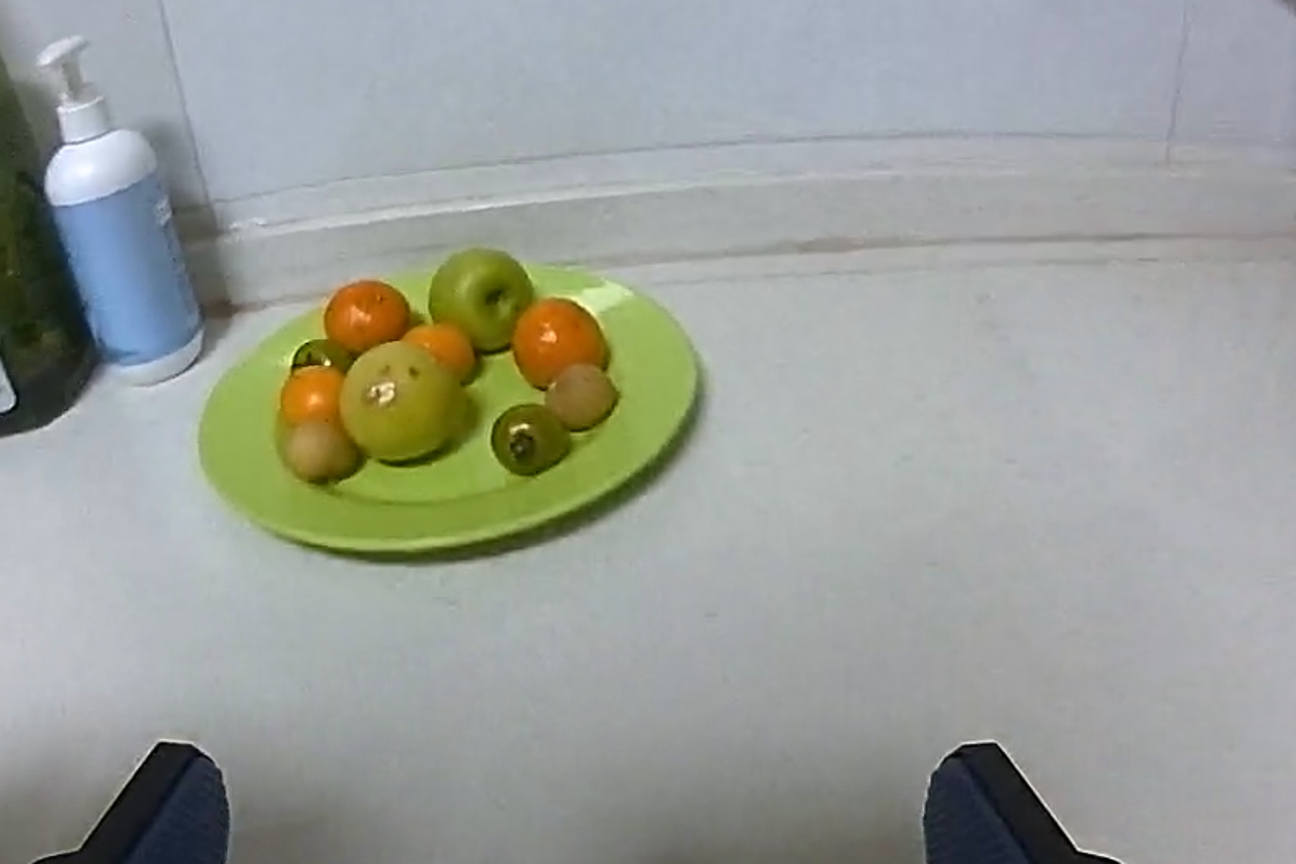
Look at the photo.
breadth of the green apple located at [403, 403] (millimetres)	48
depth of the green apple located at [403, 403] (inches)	15.2
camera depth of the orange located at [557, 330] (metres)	0.429
